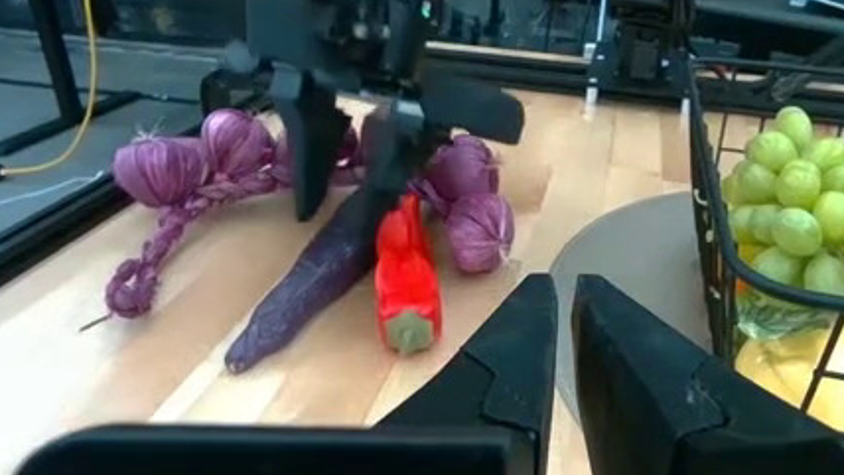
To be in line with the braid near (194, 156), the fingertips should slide 22.7 centimeters to the left.
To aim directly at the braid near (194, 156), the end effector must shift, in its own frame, down.
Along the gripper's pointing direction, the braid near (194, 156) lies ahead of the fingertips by 32.3 centimeters.
